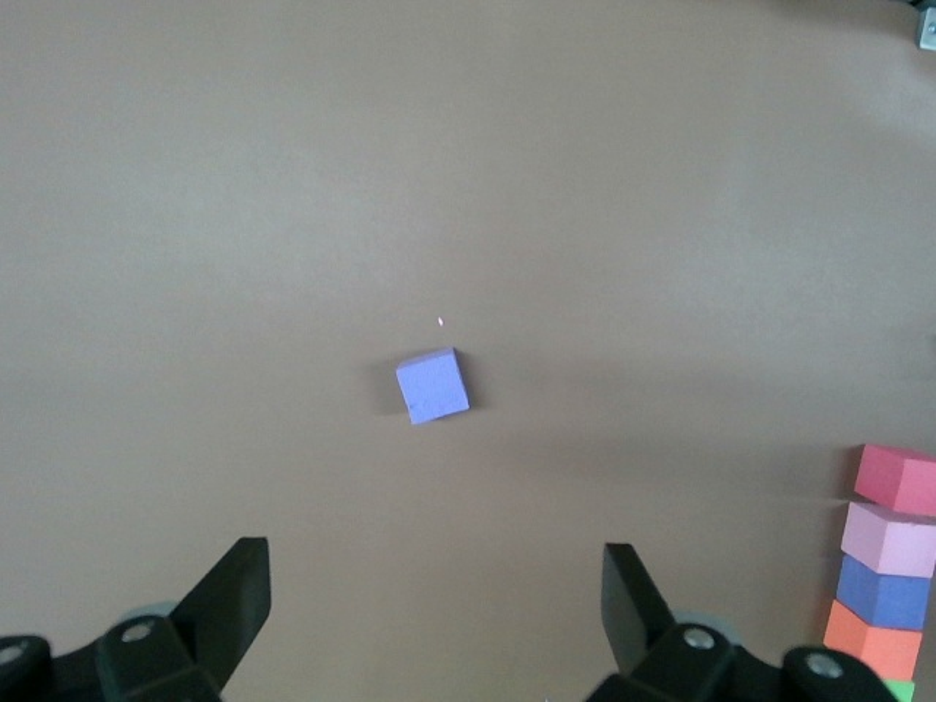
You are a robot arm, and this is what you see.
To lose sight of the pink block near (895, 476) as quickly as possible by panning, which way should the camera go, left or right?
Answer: left
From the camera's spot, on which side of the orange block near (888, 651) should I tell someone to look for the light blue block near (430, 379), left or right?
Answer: left
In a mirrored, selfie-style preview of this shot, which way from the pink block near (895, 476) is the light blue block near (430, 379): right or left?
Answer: right
